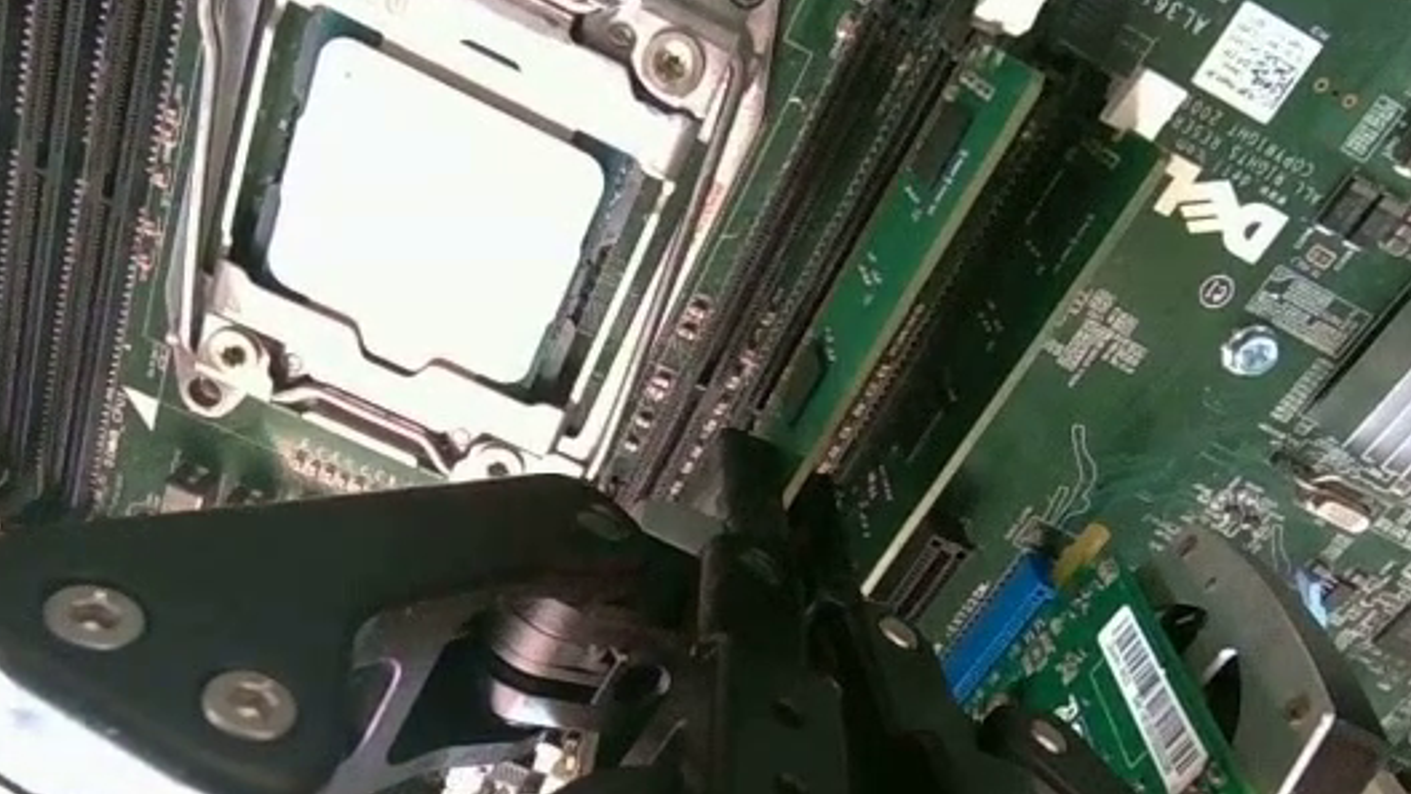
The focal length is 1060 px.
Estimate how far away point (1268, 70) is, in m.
0.14
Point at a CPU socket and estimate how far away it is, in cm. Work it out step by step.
Location: (474, 145)
Endpoints: (193, 163), (710, 226)
Apparent size = √((710 − 193)² + (226 − 163)²) = 521 px
True size ≈ 7.8 cm
Depth = focal length × true size ÷ apparent size = 1060 × 7.8 ÷ 521 = 15.9 cm
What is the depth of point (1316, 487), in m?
0.17
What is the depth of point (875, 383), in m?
0.17
